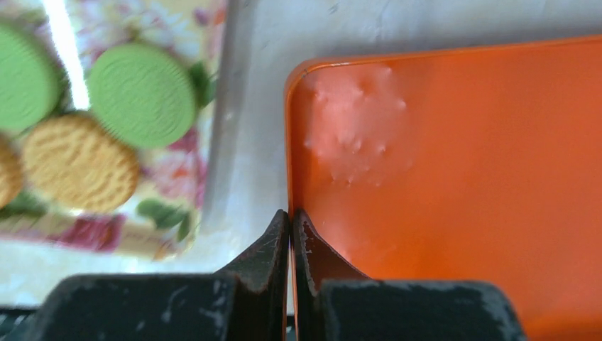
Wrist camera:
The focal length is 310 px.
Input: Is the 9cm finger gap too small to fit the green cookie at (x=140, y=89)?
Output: No.
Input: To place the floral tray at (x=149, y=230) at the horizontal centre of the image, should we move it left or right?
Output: Right.
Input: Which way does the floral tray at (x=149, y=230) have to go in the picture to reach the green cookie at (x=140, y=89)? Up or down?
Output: Up.
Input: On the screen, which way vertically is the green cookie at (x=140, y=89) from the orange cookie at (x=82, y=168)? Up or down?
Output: Up.
